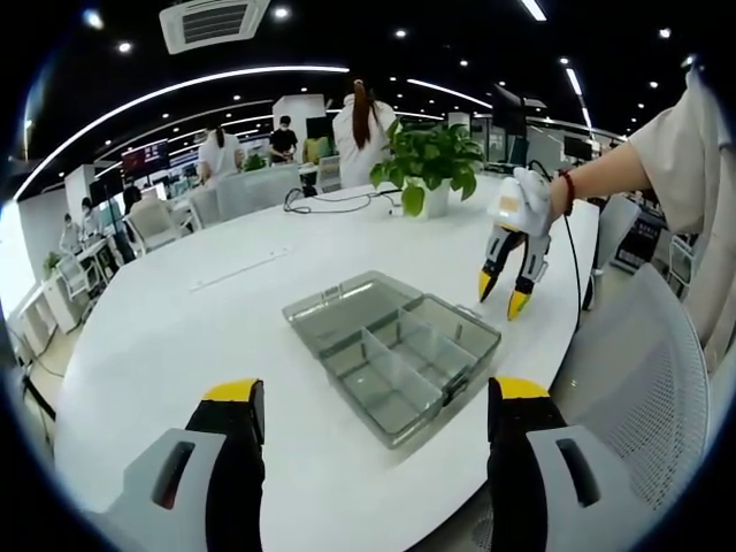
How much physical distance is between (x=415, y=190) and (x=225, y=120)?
20.859 ft

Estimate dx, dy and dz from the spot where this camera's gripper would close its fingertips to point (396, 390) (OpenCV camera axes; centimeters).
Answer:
(2.0, 6.2, 11.8)

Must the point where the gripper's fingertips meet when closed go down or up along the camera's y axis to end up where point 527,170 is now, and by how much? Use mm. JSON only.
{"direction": "up", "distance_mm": 171}

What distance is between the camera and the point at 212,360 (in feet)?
0.875

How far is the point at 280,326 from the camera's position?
0.331 m

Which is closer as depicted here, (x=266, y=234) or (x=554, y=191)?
(x=554, y=191)

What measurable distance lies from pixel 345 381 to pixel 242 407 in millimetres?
183

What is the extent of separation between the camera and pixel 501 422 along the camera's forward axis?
6.9 centimetres

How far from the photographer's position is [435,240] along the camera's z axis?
1.856 ft

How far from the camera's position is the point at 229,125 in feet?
14.488

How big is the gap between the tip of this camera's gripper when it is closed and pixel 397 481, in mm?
120

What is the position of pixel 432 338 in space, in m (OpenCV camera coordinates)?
(0.062, 0.067, 0.245)

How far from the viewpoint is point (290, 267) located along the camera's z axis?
49.1cm

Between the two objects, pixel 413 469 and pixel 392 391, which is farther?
pixel 392 391

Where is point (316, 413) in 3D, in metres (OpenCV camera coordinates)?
(-0.058, 0.140, 0.211)

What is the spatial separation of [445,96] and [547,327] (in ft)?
19.547

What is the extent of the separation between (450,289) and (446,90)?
5821 mm

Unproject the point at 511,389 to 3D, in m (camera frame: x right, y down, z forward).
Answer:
(0.061, 0.051, 0.087)

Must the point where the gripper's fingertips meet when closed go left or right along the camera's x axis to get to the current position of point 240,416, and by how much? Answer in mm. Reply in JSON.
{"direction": "left", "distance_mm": 54}

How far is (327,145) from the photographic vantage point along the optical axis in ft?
11.395

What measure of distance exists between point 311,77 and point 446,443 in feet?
18.839

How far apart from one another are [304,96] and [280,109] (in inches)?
25.19

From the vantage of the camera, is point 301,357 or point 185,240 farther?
point 185,240

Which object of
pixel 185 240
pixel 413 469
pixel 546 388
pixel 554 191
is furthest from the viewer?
pixel 185 240

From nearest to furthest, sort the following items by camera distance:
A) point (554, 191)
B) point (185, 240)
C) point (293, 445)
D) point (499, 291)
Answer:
point (293, 445), point (554, 191), point (499, 291), point (185, 240)

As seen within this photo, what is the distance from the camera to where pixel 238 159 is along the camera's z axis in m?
1.935

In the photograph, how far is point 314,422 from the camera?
0.662 ft
